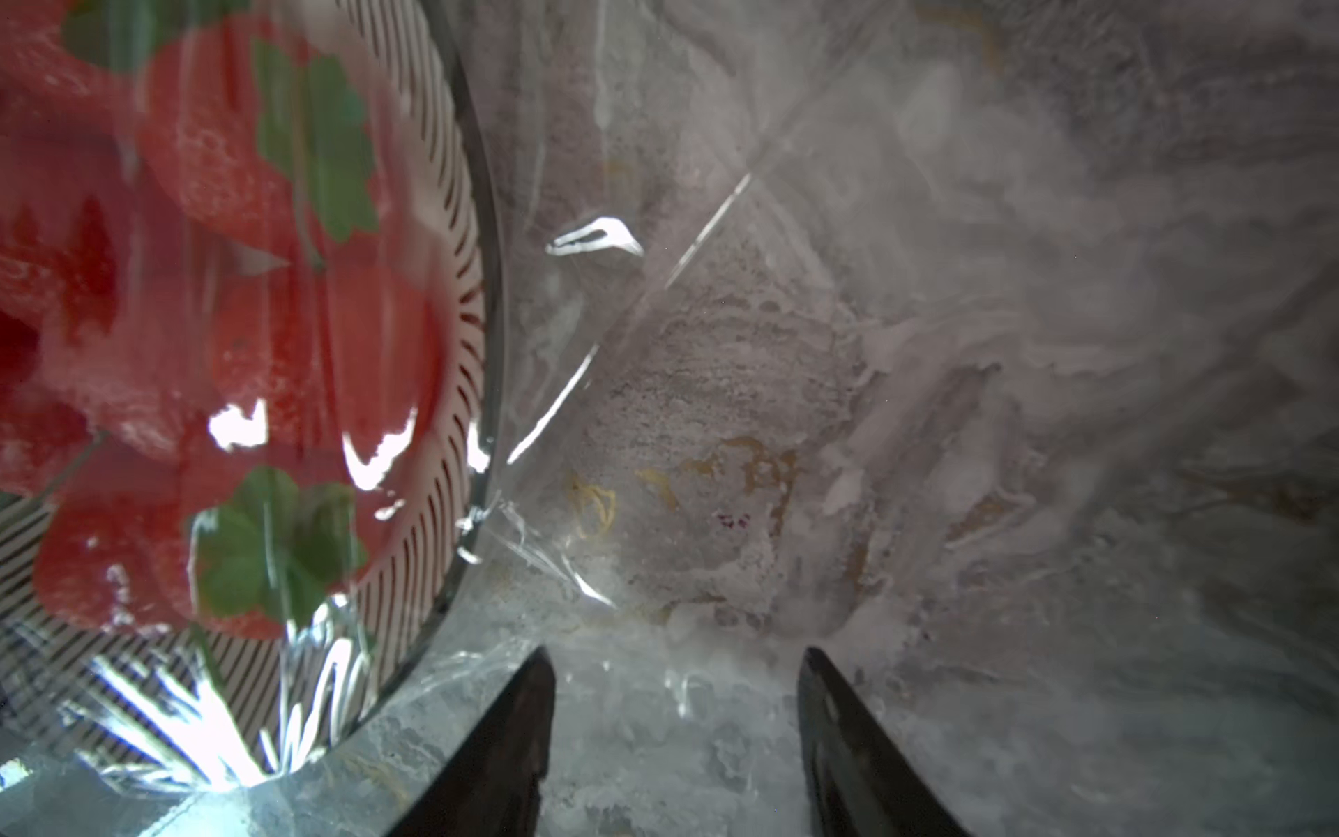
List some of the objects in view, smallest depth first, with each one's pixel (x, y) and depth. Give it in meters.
1. red strawberry: [254, 131], 0.084 m
2. red strawberry: [252, 538], 0.088 m
3. clear plastic wrap: [977, 358], 0.098 m

